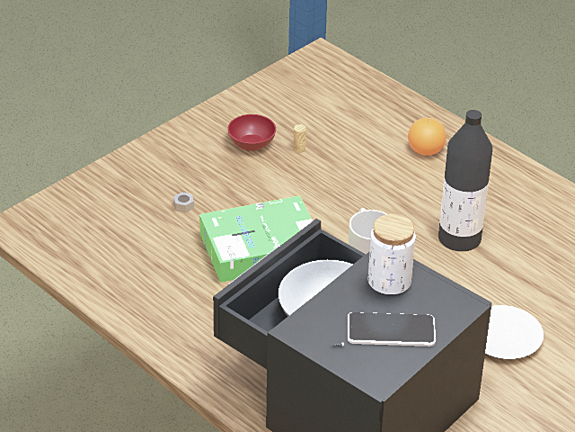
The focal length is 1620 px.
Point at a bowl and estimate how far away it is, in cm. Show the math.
Location: (252, 131)
Endpoints: (228, 132), (275, 132)
Size in pixels = 275 - 228 = 47 px
Real size ~ 10.1 cm
Distance from the camera = focal length * real size / size in pixels = 1620 * 10.1 / 47 = 348.1 cm
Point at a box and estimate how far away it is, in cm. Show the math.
Location: (250, 233)
Endpoints: (208, 250), (305, 209)
Size in pixels = sqrt((305 - 208)**2 + (250 - 209)**2) = 105 px
Real size ~ 22.1 cm
Distance from the camera = focal length * real size / size in pixels = 1620 * 22.1 / 105 = 341.0 cm
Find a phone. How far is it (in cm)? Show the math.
Location: (391, 328)
Endpoints: (347, 327), (434, 330)
Size in pixels = sqrt((434 - 347)**2 + (330 - 327)**2) = 87 px
Real size ~ 14.7 cm
Distance from the camera = focal length * real size / size in pixels = 1620 * 14.7 / 87 = 273.7 cm
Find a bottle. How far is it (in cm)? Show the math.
Location: (465, 185)
Endpoints: (444, 177), (488, 183)
Size in pixels = sqrt((488 - 444)**2 + (183 - 177)**2) = 44 px
Real size ~ 8.6 cm
Distance from the camera = focal length * real size / size in pixels = 1620 * 8.6 / 44 = 316.6 cm
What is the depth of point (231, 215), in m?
3.266
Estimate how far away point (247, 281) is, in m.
2.881
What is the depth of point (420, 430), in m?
2.811
